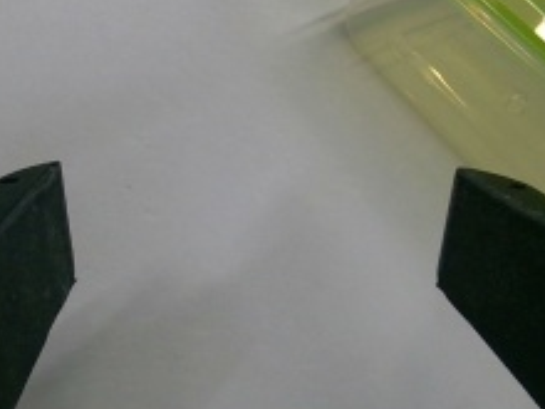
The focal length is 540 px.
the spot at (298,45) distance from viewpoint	197 millimetres
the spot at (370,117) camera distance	188 millimetres
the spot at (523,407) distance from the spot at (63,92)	154 millimetres
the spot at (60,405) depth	110 millimetres
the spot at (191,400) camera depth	119 millimetres
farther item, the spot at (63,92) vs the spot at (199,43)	the spot at (199,43)
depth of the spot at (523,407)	145 millimetres
